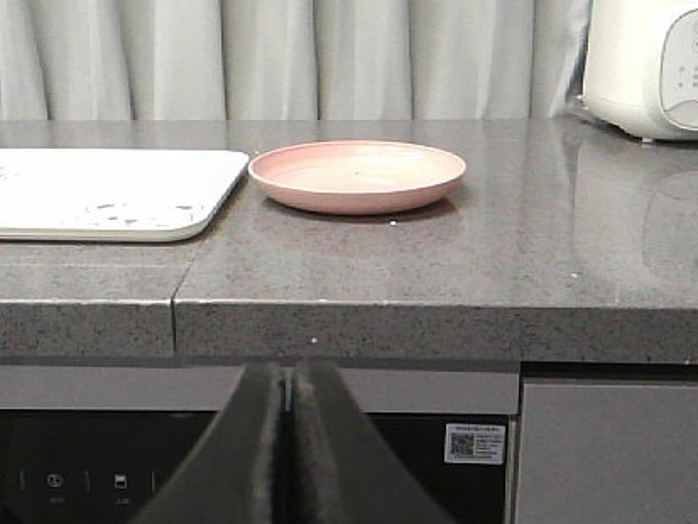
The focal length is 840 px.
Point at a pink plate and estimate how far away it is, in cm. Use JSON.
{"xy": [360, 178], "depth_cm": 80.7}
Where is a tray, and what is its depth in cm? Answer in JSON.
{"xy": [75, 195], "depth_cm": 76.7}
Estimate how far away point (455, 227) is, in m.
0.667
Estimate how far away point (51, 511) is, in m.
0.607
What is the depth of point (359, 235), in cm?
64.9
